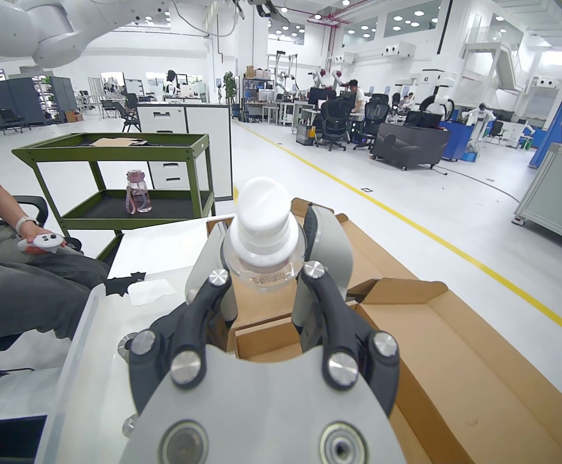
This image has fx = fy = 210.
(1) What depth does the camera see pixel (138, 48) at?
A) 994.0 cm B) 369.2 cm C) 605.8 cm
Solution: C
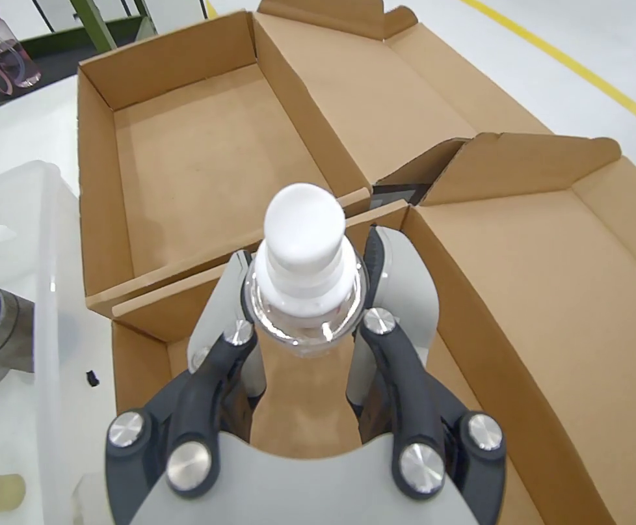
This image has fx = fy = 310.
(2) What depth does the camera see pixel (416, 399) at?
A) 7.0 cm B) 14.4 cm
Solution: A
